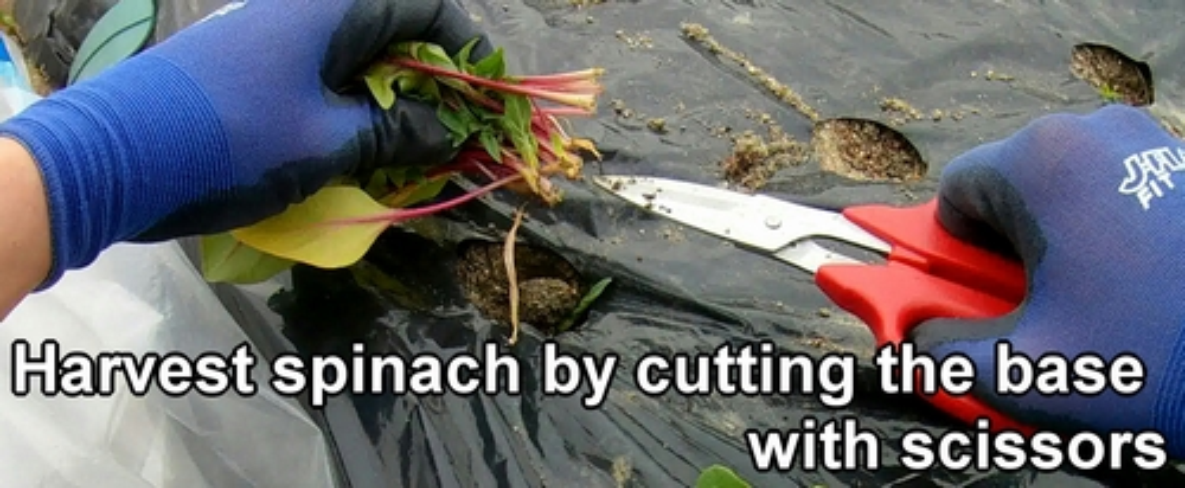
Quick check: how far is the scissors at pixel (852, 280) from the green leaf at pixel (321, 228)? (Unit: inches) Approx. 7.7 inches.
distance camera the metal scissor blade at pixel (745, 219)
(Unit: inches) Approx. 27.6 inches.
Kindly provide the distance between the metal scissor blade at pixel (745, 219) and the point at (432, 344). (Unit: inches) Approx. 5.1 inches.
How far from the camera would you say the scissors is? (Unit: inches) Approx. 26.0 inches.
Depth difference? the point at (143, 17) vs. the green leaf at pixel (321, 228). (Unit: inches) Approx. 5.2 inches.
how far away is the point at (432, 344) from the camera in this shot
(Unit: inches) Approx. 27.1 inches.
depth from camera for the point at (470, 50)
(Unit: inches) Approx. 27.2 inches.
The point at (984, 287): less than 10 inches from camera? No.
